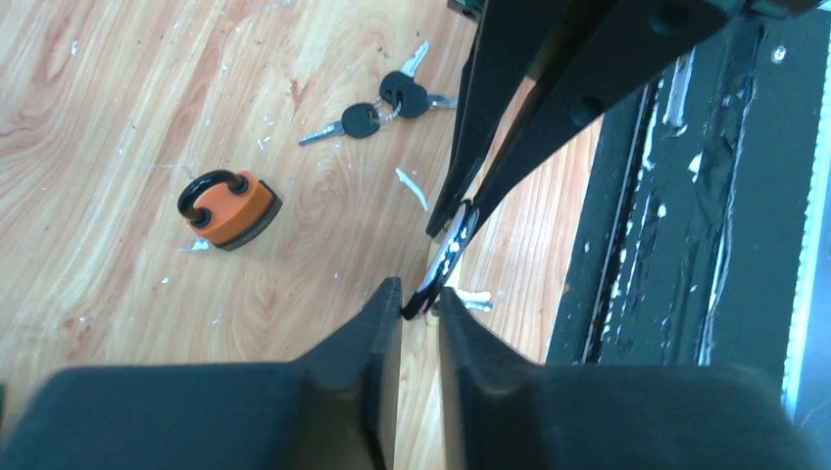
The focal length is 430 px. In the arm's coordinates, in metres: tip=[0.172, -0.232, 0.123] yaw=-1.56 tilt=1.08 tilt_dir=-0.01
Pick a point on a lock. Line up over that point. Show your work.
Lock: pixel (234, 212)
Where the gripper would land: (421, 292)
Offset right in the picture ≈ -0.098 m
Offset up in the picture ≈ 0.045 m
Picture right, in the arm's axes = (cos(yaw), sin(yaw)) = (cos(-1.56), sin(-1.56)) = (0.011, -1.000)
Picture up, in the arm's axes = (-sin(yaw), cos(yaw)) = (1.000, 0.011)
Move = offset right · picture right + offset up · picture up = -0.098 · (0.011, -1.000) + 0.045 · (1.000, 0.011) = (0.044, 0.098) m
Target = tip + move = (0.172, -0.232) + (0.044, 0.098) = (0.216, -0.134) m
Distance to move = √(0.044² + 0.098²) = 0.107 m
Lined up to begin with (within 0.02 m)? 0.107 ≥ 0.02, so no
